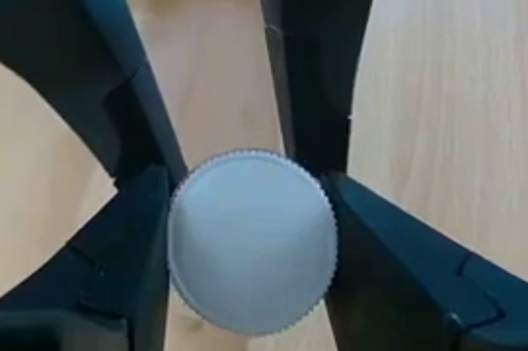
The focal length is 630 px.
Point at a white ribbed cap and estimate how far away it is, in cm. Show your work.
Position in the image: (254, 233)
Endpoints: (252, 151), (252, 334)
Size in pixels = 334 - 151 = 183 px
Physical size ≈ 2.8 cm
Distance = focal length · physical size / size in pixels = 630 · 2.8 / 183 = 9.6 cm
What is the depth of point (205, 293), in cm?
9.6
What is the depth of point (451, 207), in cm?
25.4
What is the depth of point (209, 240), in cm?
9.7
